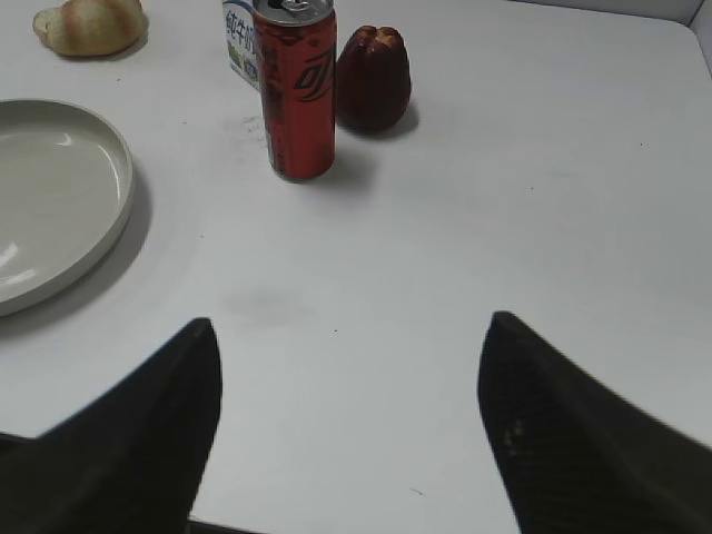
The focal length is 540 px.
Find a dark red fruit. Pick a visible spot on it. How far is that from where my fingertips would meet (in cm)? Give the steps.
Where the fingertips would meet: at (353, 361), depth: about 12.1 cm
Dark red fruit: at (373, 77), depth: about 44.2 cm
Ahead = object depth - fingertip depth = 44.2 - 12.1 = 32.1 cm
Right of the fingertips: about 1.3 cm
Down from the fingertips: about -16.2 cm
Distance = sqrt(ahead^2 + right^2 + down^2) = sqrt(32.1^2 + 1.3^2 + (-16.2)^2) = 36.0 cm
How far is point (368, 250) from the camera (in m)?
0.405
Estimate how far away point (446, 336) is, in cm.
36.3
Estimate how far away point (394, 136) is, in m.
0.483
